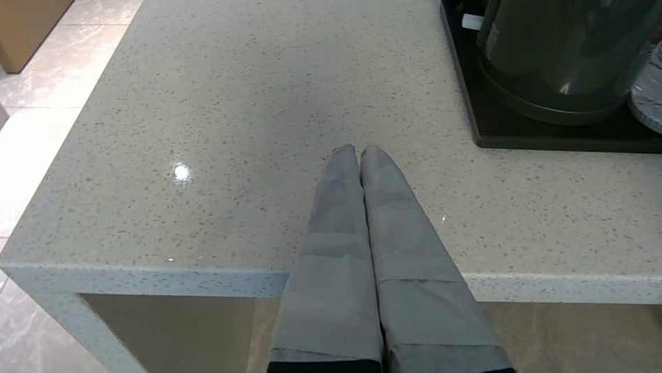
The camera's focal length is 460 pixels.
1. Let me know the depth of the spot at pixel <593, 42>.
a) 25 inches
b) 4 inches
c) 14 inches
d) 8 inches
c)
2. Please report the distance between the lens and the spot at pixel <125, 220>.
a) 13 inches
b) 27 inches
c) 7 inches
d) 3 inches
a)
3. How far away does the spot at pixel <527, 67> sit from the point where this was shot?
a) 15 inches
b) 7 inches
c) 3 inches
a)
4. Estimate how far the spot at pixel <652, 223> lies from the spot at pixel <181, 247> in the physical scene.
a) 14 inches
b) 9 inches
a)
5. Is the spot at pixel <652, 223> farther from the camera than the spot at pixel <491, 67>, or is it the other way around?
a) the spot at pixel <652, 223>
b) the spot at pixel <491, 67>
b)
